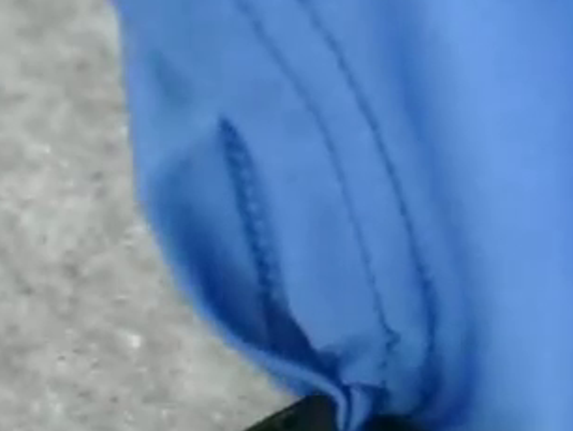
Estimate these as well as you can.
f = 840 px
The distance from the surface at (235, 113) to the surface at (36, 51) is 0.027 m.
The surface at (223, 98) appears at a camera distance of 0.100 m.
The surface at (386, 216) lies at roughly 0.102 m from the camera.
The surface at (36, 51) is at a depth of 0.109 m.
